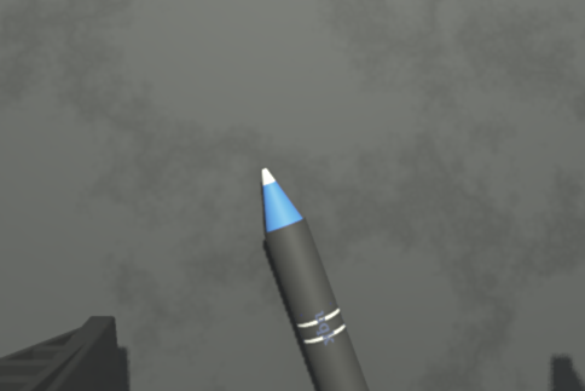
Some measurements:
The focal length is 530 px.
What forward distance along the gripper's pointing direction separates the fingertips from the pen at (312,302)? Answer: 1cm
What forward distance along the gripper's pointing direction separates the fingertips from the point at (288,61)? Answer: 4cm
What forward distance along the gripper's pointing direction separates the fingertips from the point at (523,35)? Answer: 4cm
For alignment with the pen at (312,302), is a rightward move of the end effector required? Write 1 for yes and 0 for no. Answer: 0
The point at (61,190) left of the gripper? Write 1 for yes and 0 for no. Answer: 1
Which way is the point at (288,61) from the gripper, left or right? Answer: left
